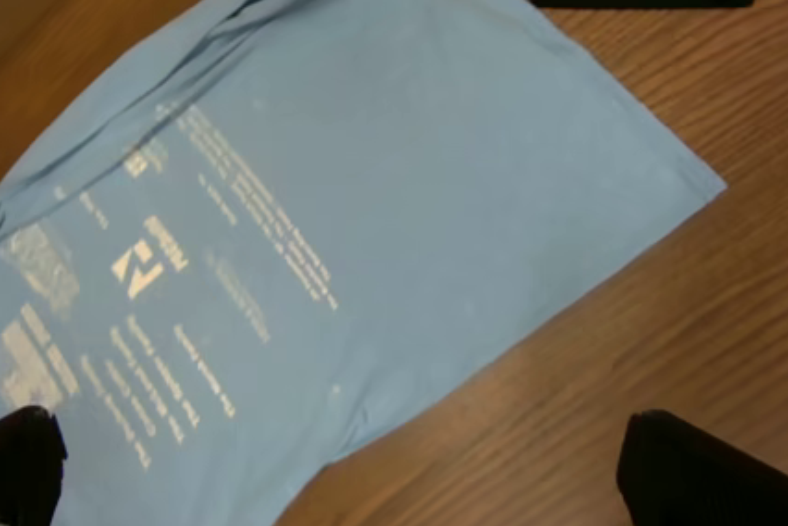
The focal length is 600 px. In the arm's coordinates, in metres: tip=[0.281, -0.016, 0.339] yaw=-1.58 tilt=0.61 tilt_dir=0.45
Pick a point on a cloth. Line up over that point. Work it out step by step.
Cloth: at (356, 173)
Spot straight below the gripper: (487, 320)
Offset right in the picture ≈ -0.099 m
Offset up in the picture ≈ 0.112 m
Picture right, in the arm's axes = (cos(yaw), sin(yaw)) = (cos(-1.58), sin(-1.58)) = (-0.009, -1.000)
Picture up, in the arm's axes = (-sin(yaw), cos(yaw)) = (1.000, -0.009)
Move = offset right × picture right + offset up × picture up = -0.099 × (-0.009, -1.000) + 0.112 × (1.000, -0.009) = (0.113, 0.098) m
New position = tip + move = (0.281, -0.016) + (0.113, 0.098) = (0.394, 0.082) m
Distance to move = √(0.113² + 0.098²) = 0.150 m
Already lined up (within 0.02 m)? 0.150 ≥ 0.02, so no
